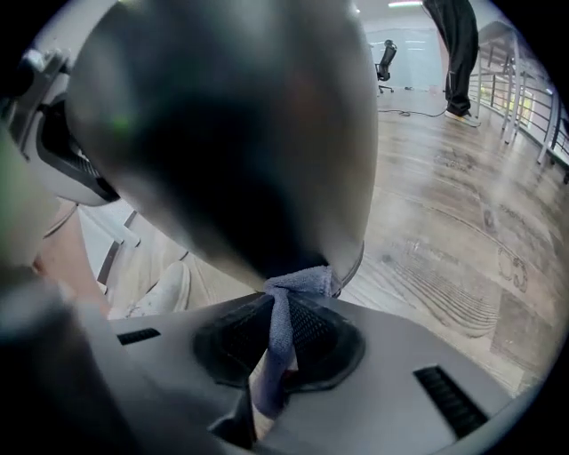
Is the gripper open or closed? The gripper appears to be closed, or nearly so, on a piece of cloth.
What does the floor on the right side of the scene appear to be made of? The floor appears to be made of wood or a wood-effect laminate.
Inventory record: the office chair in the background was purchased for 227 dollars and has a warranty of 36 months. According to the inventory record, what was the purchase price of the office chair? The purchase price of the office chair was 227 dollars.
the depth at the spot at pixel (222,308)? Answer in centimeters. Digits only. 6.9
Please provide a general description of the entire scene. The photograph offers a wide, curved view of a bright indoor room, with a large, blurred, shiny rounded object dominating the foreground above a grey surface and a piece of fabric. A person's bare leg and light-coloured shoe are visible at the left. In the background at the upper right, there are an office chair, a person in dark trousers and some tables.
